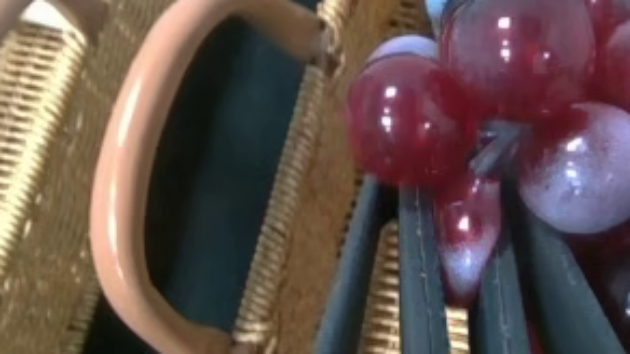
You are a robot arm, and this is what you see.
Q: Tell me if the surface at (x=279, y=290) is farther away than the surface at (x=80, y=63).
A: nope
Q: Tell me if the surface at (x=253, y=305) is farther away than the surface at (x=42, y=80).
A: nope
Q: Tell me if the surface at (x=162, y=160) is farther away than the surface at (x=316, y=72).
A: yep
